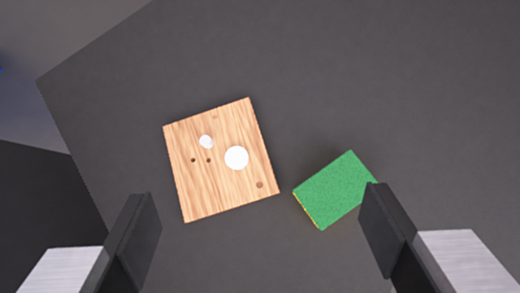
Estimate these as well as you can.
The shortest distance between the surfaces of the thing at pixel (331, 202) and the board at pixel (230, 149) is 2 cm.
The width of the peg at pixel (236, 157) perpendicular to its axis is 4 cm.
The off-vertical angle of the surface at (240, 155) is 90°.
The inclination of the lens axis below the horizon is 76°.
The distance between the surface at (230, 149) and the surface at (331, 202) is 17 cm.
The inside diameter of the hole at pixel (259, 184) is 1 cm.
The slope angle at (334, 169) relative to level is 0°.
